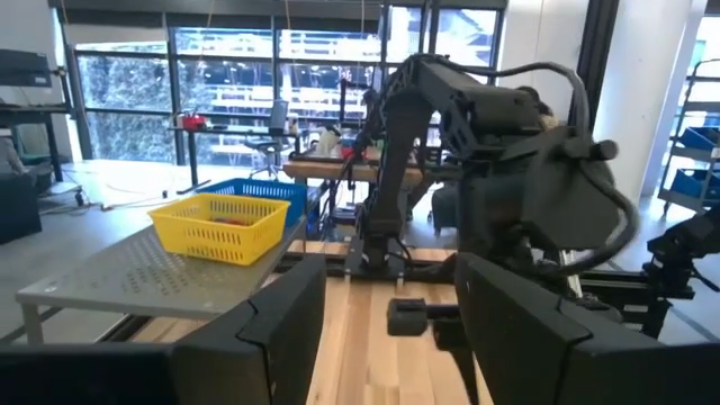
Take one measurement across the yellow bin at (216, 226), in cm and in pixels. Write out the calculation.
Physical span ≈ 16.1 cm
Edge pixels: (153, 221), (281, 234)
Span in the image = √((281 - 153)² + (234 - 221)²) = 129 px
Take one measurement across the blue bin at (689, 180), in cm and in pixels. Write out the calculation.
Physical span ≈ 27.7 cm
Edge pixels: (694, 197), (697, 170)
Span in the image = √((697 - 694)² + (197 - 170)²) = 27 px
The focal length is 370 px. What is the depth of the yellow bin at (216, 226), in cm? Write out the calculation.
Depth = focal length × physical span / span in the image = 370 × 16.1 / 129 = 46.2 cm
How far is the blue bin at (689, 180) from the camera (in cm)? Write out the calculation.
Depth = focal length × physical span / span in the image = 370 × 27.7 / 27 = 379.6 cm
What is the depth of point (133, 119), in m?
4.413
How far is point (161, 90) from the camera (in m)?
4.331
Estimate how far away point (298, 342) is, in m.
0.075
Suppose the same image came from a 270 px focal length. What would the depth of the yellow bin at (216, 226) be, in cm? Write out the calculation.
Depth = focal length × physical span / span in the image = 270 × 16.1 / 129 = 33.7 cm
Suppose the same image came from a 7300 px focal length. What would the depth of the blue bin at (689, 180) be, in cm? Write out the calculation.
Depth = focal length × physical span / span in the image = 7300 × 27.7 / 27 = 7489.3 cm
